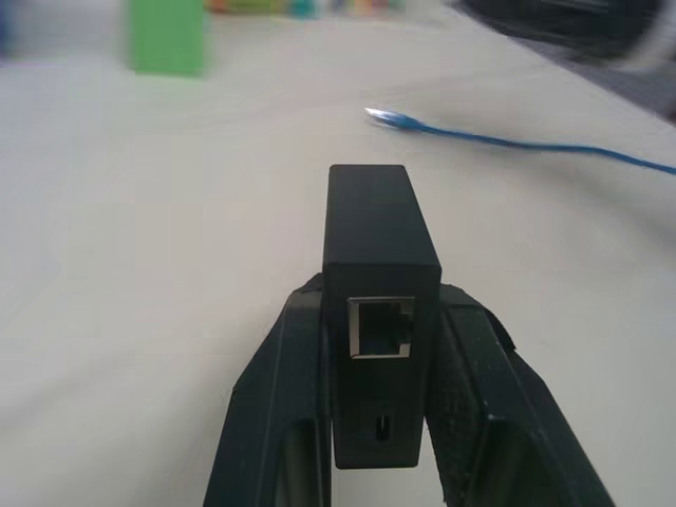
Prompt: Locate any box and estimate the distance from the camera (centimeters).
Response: (x=377, y=238), 7.6 cm

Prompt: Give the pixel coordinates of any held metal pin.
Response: I don't see any held metal pin in this image.

